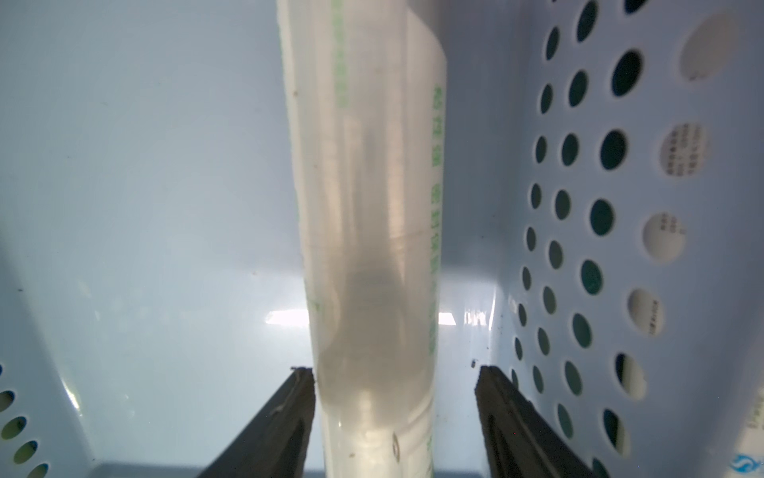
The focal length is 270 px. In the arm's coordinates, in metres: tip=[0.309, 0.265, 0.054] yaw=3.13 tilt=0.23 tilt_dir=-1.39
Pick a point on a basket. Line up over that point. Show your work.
Basket: pixel (166, 166)
Where the gripper would land: (403, 389)
Offset right in the image ≈ -0.103 m
Offset up in the image ≈ 0.071 m
Image right, in the arm's axes = (cos(yaw), sin(yaw)) = (cos(3.13), sin(3.13)) = (-1.000, 0.012)
Image up, in the arm's axes = (-sin(yaw), cos(yaw)) = (-0.012, -1.000)
Move = offset right * image right + offset up * image up = -0.103 * (-1.000, 0.012) + 0.071 * (-0.012, -1.000) = (0.102, -0.072) m
Goal = tip + move = (0.309, 0.265) + (0.102, -0.072) = (0.411, 0.193) m
Length of the move = sqrt(0.102^2 + (-0.072)^2) = 0.125 m
Already lined up (within 0.02 m)? 0.125 >= 0.02, so no
